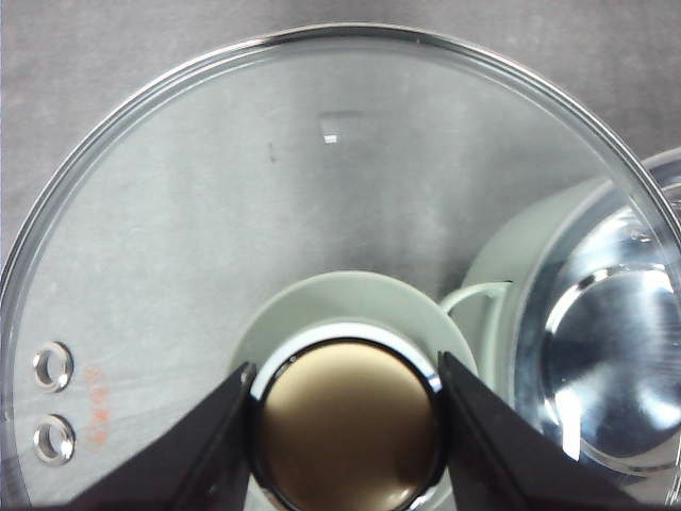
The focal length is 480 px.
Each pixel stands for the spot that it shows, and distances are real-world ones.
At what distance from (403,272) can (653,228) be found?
0.198 m

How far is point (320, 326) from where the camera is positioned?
4.17 inches

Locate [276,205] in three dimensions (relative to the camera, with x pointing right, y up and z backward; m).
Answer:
(-0.061, 0.038, -0.378)

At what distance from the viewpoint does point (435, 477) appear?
0.332 ft

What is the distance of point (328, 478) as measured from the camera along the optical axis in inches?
3.92

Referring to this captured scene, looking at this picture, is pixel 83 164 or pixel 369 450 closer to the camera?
pixel 369 450

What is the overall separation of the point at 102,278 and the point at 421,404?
1.118 ft

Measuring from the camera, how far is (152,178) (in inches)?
14.99

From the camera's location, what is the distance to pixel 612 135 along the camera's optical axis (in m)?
0.171

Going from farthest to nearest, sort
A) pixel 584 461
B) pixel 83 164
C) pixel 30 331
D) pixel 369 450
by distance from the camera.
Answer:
pixel 30 331
pixel 584 461
pixel 83 164
pixel 369 450

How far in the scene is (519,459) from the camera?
0.081 m

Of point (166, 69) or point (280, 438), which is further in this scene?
point (166, 69)

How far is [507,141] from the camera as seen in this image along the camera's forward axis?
1.254 feet

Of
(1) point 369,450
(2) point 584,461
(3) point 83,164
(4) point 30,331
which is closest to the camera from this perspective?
(1) point 369,450

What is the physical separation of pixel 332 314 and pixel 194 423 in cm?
3.8

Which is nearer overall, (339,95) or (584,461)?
(584,461)

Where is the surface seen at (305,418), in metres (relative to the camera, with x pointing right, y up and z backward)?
(-0.010, -0.034, -0.101)

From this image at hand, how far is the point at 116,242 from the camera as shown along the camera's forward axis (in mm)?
375

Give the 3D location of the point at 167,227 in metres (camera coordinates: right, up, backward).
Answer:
(-0.145, 0.021, -0.377)

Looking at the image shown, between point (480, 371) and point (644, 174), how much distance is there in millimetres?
115

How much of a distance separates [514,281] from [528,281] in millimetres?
11

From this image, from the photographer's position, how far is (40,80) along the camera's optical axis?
15.35 inches

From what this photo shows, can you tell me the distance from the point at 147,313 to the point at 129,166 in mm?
116
